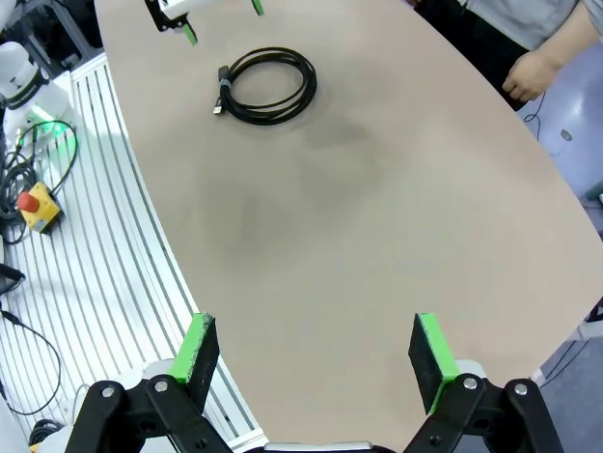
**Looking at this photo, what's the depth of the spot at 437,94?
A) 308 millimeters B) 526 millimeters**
B) 526 millimeters

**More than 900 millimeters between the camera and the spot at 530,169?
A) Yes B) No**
B) No

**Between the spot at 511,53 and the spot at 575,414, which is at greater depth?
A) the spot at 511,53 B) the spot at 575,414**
B) the spot at 575,414

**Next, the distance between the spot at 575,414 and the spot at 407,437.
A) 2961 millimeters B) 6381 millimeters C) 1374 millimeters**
C) 1374 millimeters

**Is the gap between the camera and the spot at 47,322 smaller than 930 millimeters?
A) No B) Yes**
B) Yes

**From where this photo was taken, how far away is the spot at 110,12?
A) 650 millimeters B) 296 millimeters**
A) 650 millimeters

